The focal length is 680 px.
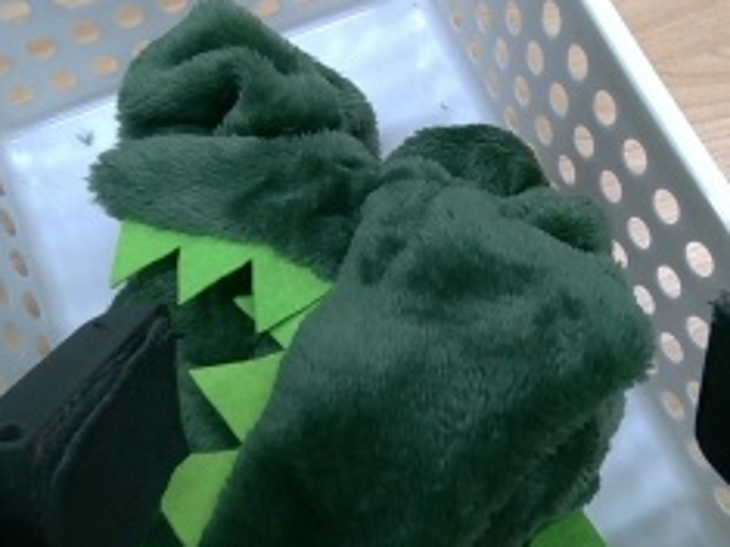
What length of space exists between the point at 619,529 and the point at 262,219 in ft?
0.43

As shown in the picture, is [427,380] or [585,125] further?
[585,125]

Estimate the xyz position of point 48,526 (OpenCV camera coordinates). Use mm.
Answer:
(-30, 24, 64)

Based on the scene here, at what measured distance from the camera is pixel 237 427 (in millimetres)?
120

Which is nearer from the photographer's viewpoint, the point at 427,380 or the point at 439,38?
the point at 427,380

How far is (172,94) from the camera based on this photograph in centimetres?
15.8

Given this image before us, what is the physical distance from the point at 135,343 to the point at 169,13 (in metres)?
0.16

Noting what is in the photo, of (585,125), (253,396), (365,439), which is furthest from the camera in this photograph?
(585,125)

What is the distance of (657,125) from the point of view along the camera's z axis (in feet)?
0.48

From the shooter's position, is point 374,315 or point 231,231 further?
point 231,231

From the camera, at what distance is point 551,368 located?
0.11 m

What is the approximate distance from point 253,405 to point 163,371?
0.04 metres

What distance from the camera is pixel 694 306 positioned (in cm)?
15.7

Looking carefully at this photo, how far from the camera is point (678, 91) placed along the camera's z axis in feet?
0.77

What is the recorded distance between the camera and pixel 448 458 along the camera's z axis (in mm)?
101

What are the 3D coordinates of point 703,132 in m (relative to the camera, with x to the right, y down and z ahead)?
(0.114, -0.048, 0.228)

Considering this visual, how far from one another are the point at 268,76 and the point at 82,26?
82 millimetres

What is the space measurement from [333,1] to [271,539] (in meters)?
0.19

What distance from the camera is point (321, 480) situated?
0.10m

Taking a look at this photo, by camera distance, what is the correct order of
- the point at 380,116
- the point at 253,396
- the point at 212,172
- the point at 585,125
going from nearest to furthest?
the point at 253,396 → the point at 212,172 → the point at 585,125 → the point at 380,116

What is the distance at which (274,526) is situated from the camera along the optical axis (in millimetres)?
100

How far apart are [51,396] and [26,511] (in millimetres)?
12

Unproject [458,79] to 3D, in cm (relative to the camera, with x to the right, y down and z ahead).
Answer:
(3.2, -6.6, 23.2)
